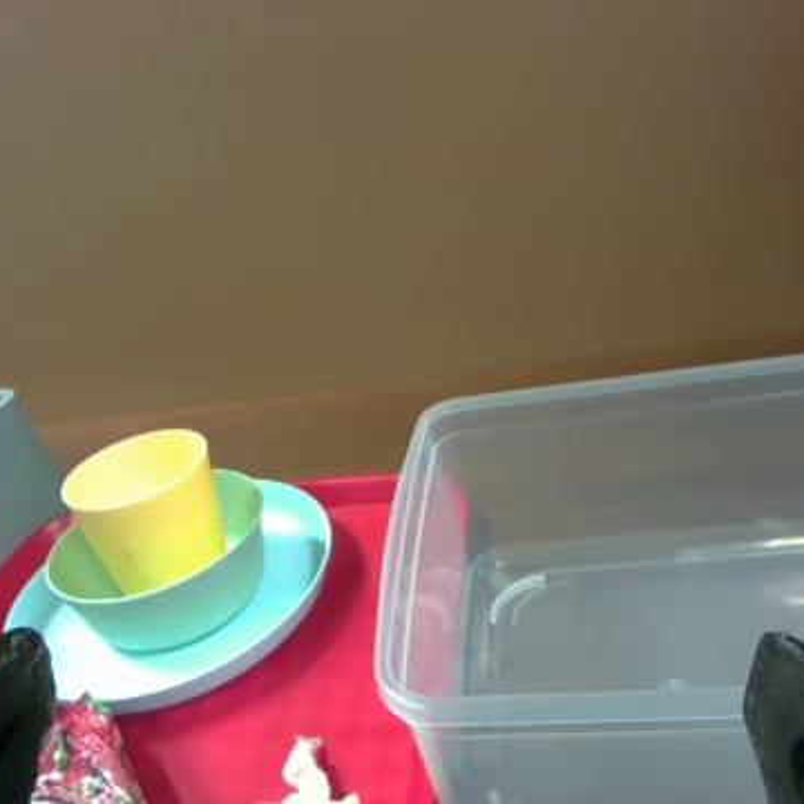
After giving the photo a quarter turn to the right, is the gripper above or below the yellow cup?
below

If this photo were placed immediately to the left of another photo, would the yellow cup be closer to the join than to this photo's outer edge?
no

